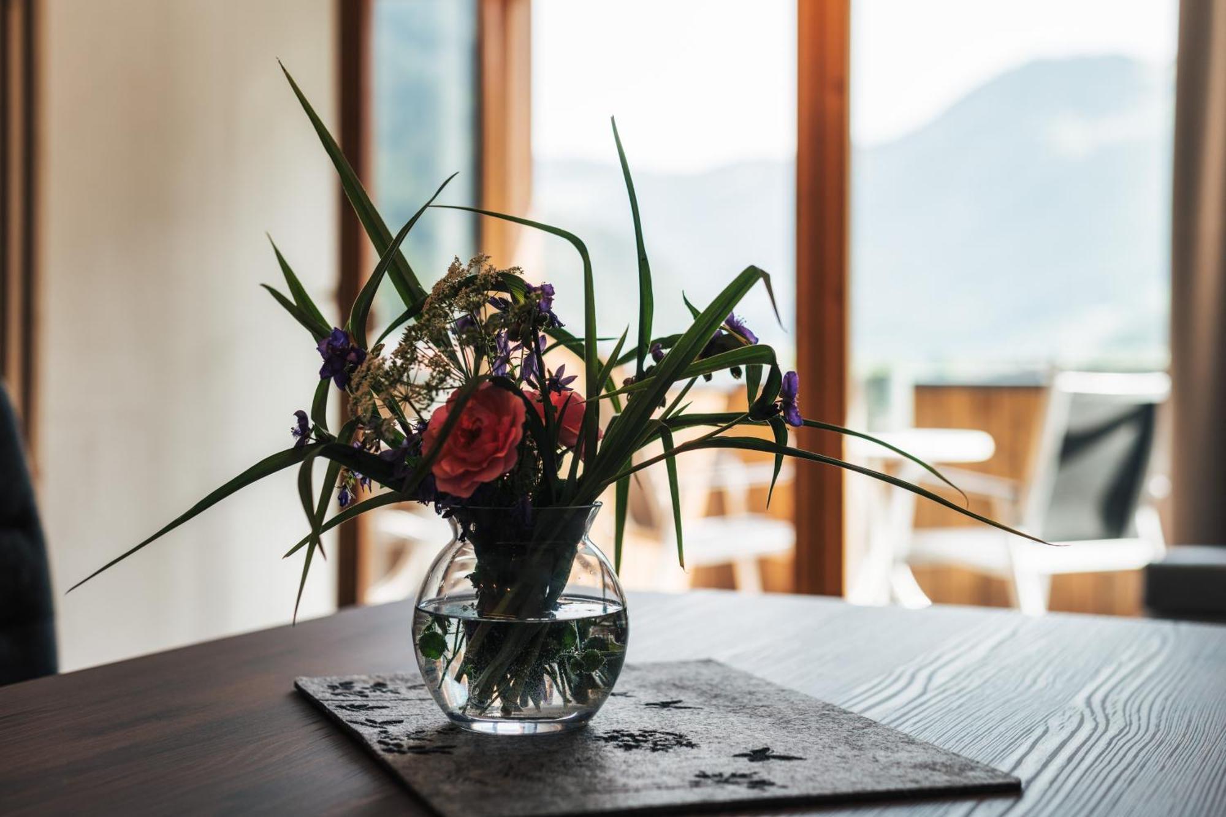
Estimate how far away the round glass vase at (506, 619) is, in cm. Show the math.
Opposite edges: (514, 508), (513, 736)
Real size: about 15.8 cm
Size in the image = sqrt((514 - 513)^2 + (736 - 508)^2) = 228 px
Focal length: about 1150 px
Depth = focal length * real size / size in the image = 1150 * 15.8 / 228 = 79.7 cm
